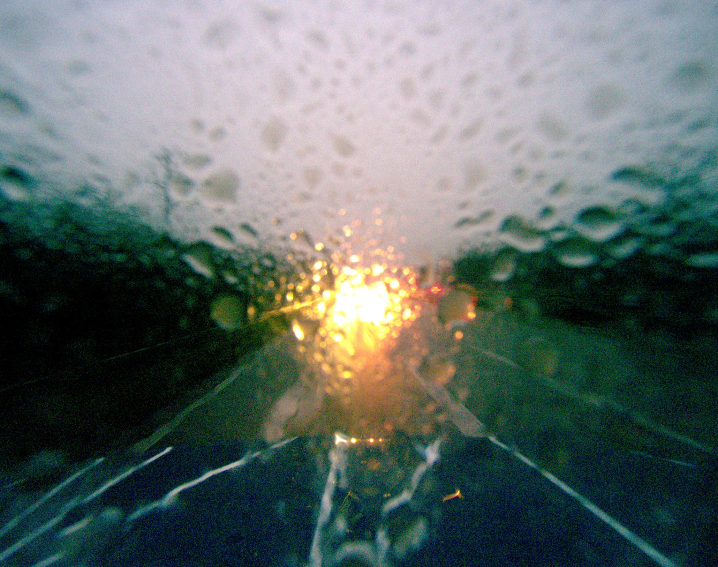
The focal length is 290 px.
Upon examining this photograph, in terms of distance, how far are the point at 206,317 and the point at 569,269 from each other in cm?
5184

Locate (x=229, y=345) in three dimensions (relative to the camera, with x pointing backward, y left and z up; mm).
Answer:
(-8935, 4164, -1969)

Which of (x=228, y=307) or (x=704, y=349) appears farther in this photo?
(x=228, y=307)

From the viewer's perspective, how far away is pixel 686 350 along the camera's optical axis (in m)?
7.03

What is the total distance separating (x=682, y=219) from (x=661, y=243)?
16.9 meters

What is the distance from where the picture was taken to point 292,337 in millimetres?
10311

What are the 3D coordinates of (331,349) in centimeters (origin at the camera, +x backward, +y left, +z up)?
(-810, 83, -186)

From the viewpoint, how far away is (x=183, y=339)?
1505cm

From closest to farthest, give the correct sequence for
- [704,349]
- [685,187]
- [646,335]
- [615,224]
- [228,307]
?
[704,349] → [646,335] → [228,307] → [685,187] → [615,224]

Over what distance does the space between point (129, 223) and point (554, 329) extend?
20037 mm

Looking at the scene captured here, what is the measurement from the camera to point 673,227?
136ft

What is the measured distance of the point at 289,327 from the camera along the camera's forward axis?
12.9 metres

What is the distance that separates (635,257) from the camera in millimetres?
35921

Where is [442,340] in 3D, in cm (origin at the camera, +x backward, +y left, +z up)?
(-920, -253, -178)

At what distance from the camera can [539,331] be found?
10.4 metres

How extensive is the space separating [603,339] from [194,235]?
78.8 ft

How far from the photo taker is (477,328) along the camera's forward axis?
1166 centimetres

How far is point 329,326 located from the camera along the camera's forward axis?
13.1m

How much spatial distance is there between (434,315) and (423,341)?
8.24m

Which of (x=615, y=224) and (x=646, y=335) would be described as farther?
(x=615, y=224)

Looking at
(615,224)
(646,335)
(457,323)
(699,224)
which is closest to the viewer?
(646,335)

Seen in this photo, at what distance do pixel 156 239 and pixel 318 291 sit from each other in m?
43.7

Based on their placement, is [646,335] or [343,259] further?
[646,335]
